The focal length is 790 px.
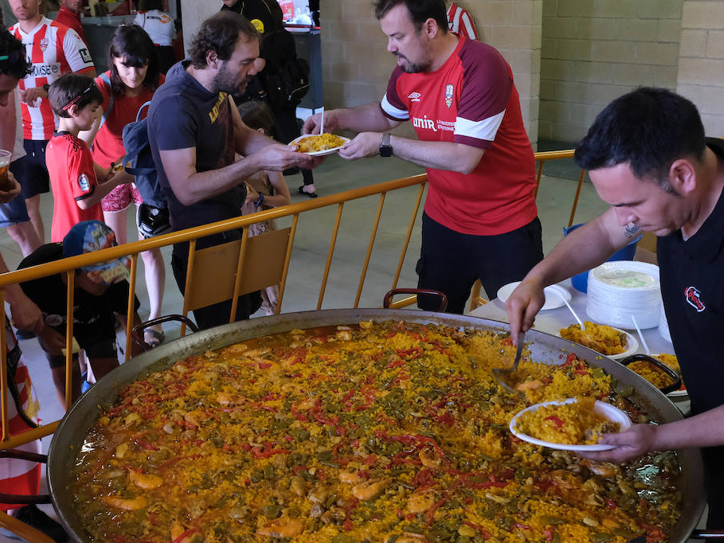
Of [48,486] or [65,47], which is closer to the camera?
[48,486]

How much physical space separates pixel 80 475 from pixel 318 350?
878mm

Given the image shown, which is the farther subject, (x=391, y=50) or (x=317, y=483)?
(x=391, y=50)

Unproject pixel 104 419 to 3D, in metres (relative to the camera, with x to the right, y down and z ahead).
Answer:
(-0.72, 0.41, 2.19)

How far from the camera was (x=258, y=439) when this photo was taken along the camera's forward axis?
7.03ft

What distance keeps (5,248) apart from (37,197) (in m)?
1.25

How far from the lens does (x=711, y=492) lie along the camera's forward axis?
225 centimetres

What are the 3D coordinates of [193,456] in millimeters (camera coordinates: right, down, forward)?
(-446, 491, 2085)

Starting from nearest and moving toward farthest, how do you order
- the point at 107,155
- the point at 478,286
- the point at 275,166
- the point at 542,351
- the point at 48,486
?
the point at 48,486 < the point at 542,351 < the point at 275,166 < the point at 478,286 < the point at 107,155

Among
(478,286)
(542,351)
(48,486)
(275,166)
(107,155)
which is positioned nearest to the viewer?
(48,486)

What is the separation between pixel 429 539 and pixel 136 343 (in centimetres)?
218

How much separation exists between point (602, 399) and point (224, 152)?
6.86 feet

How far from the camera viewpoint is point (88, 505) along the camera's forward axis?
73.9 inches

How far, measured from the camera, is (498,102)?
10.7 ft

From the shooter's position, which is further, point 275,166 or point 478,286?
point 478,286

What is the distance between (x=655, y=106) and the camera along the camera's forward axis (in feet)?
5.80

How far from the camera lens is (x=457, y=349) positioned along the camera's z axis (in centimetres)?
258

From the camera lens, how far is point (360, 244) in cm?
664

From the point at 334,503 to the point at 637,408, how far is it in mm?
914

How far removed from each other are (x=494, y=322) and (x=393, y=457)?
0.73m

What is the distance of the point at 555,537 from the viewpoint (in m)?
1.77

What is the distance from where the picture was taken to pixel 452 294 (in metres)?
3.78

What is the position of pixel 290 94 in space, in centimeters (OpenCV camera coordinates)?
(-69, -170, 748)
